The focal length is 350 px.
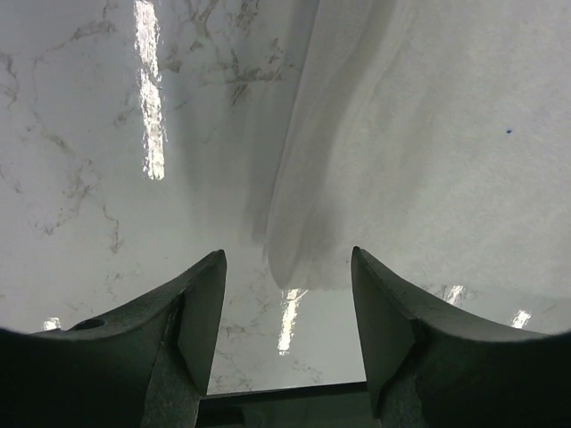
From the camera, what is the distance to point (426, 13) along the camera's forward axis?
0.153 meters

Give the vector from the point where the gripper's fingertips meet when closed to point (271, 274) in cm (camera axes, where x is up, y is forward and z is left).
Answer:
(-1.7, 6.5, 1.0)

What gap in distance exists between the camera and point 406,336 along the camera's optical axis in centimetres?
7.8

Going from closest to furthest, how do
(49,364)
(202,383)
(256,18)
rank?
(49,364) → (202,383) → (256,18)

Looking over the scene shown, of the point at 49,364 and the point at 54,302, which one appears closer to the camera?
the point at 49,364

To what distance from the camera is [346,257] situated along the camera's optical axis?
0.214 m

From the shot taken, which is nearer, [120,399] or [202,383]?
[120,399]

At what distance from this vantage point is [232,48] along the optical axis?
0.480 feet

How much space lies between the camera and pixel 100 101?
14.8cm

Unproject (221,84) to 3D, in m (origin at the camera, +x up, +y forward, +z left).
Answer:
(0.058, 0.153, 0.030)

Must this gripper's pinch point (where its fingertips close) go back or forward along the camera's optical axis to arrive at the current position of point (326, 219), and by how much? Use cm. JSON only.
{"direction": "forward", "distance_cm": 4.8}

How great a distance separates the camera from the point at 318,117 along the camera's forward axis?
0.168m

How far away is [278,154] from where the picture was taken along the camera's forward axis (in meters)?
0.175

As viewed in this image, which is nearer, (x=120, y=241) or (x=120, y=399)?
(x=120, y=399)

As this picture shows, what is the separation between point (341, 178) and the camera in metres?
0.185

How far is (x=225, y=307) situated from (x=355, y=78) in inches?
6.04

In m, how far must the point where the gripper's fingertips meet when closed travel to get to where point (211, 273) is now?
0.038

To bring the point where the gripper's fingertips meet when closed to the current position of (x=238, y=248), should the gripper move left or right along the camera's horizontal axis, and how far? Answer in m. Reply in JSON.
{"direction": "left", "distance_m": 0.028}

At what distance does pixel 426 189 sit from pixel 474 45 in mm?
74

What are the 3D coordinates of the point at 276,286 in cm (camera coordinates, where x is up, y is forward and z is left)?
(-4.5, 22.0, 0.9)

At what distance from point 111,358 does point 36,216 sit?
15.0 centimetres

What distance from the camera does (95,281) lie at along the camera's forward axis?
0.638 ft

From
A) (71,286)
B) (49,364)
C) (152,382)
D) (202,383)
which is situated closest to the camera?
(49,364)

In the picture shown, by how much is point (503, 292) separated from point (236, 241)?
209mm

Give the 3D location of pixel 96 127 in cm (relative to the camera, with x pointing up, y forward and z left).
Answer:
(3.9, 15.3, 8.5)

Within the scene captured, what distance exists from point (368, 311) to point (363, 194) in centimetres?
8.8

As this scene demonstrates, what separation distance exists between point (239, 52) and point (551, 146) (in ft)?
0.587
